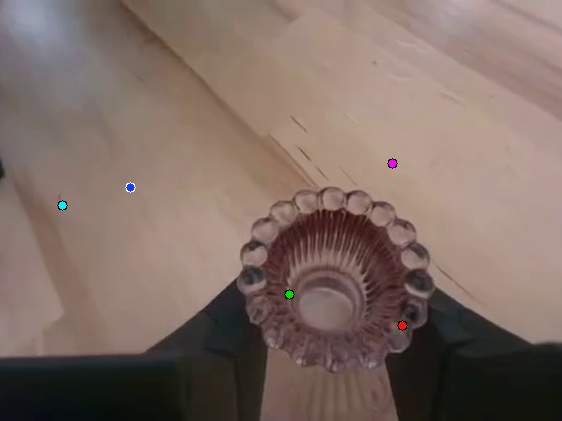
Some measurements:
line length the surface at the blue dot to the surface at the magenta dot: 14.7 cm
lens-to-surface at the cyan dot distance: 22.7 cm
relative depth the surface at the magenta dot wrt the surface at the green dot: 10.7 cm
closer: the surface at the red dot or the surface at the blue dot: The surface at the red dot
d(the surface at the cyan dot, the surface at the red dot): 21.9 cm
